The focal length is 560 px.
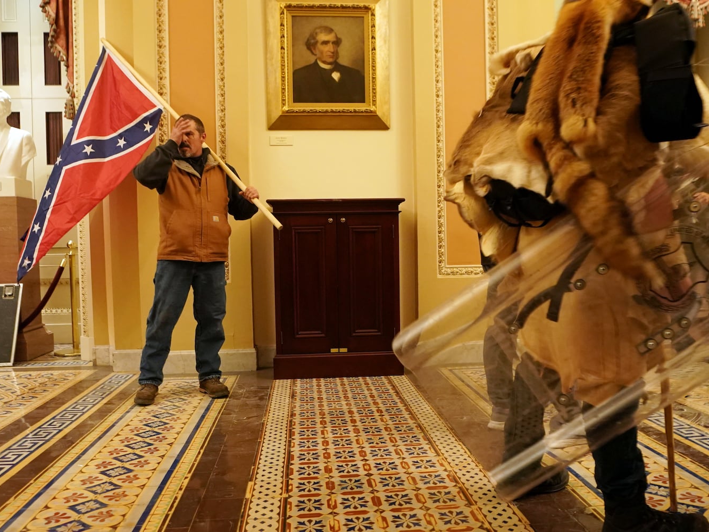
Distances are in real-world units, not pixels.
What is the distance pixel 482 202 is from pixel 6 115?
4.90 m

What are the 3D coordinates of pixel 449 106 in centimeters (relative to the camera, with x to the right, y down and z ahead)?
(70, -116, 408)

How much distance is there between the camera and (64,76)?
5.32 metres

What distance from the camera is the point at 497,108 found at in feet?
4.19

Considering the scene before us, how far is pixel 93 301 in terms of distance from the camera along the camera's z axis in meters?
4.27

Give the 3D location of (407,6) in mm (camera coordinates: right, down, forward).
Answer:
(399, -1943, 4188)

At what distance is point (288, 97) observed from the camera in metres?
4.17

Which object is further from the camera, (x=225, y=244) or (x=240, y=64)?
(x=240, y=64)

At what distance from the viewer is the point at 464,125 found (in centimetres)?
408

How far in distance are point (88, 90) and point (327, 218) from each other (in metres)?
1.78

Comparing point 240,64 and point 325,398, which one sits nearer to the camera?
point 325,398

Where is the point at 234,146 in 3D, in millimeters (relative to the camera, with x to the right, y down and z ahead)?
(-846, -849, 3966)

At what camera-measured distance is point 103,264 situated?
4.23m

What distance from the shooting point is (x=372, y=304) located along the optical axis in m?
3.78

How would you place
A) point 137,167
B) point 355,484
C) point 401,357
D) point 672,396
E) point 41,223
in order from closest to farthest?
point 672,396
point 401,357
point 355,484
point 137,167
point 41,223

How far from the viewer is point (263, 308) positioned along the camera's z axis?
4.22m

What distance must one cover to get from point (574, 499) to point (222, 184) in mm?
2448

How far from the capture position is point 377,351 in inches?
148

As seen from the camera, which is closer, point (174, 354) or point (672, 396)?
point (672, 396)

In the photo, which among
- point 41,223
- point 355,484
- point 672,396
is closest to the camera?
point 672,396

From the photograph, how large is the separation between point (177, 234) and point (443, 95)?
2193mm

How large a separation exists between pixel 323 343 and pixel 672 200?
286 cm

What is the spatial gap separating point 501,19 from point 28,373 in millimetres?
4252
